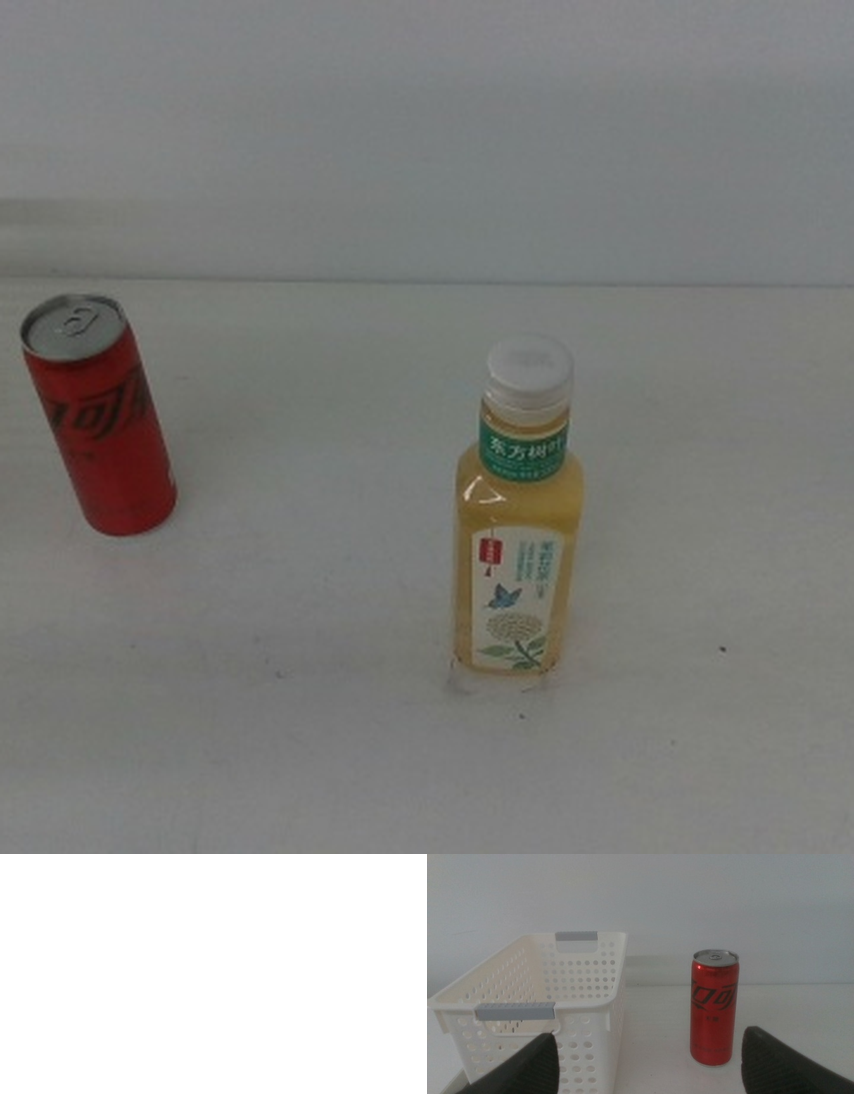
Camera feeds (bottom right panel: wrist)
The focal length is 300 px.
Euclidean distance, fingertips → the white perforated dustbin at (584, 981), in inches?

17 in

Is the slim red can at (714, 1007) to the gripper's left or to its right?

Right

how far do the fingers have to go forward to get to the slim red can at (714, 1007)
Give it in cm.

21 cm

